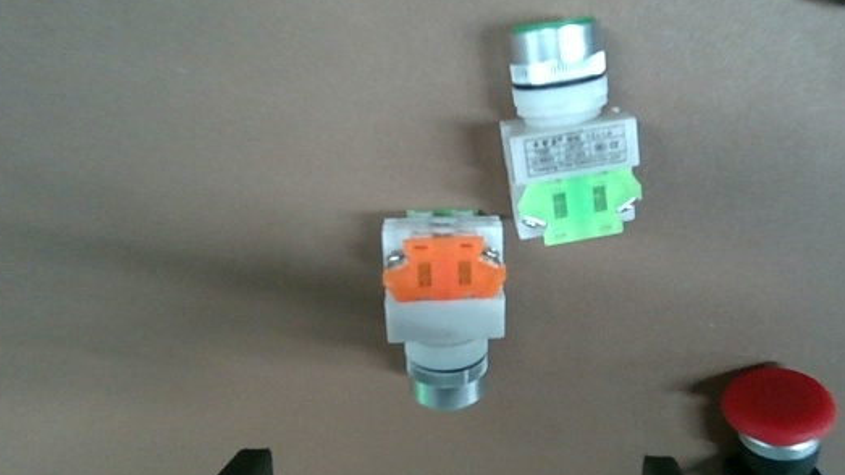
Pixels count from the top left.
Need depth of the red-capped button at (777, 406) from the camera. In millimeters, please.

approx. 223 mm

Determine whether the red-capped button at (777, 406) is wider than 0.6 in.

yes

